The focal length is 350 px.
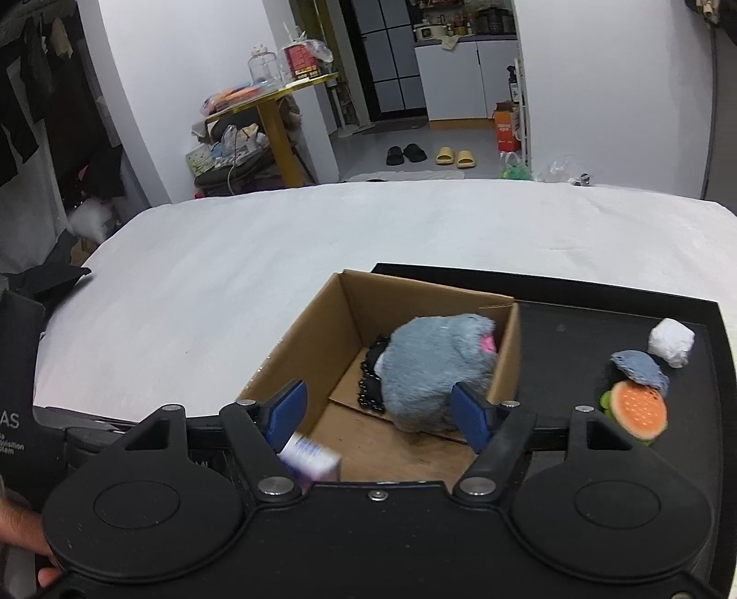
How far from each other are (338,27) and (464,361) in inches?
124.26

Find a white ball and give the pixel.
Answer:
[672,342]

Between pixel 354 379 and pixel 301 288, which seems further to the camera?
pixel 301 288

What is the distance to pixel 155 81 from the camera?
1037mm

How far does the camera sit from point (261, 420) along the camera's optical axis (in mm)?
101

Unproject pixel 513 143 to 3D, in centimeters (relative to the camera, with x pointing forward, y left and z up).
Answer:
(163.1, -75.7, 87.0)

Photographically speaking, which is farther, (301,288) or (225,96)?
(225,96)

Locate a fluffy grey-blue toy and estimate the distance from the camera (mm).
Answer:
[438, 364], 198 mm

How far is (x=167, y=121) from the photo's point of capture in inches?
46.04

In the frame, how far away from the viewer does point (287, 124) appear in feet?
4.410

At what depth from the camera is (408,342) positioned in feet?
0.715

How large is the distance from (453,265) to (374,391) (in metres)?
0.204

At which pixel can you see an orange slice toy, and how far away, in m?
(638, 410), 0.178 m

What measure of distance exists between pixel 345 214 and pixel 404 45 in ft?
8.415

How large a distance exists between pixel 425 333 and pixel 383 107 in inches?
120.61

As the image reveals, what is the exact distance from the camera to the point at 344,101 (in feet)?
8.591

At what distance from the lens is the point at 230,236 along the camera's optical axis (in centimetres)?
62.7

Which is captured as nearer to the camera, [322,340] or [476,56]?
[322,340]

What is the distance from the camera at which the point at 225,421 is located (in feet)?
0.286

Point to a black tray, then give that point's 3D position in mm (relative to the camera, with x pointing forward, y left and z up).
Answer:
[599,318], at (273, -211, -15)

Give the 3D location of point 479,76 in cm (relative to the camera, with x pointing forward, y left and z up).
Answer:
(186.9, -70.3, 151.5)
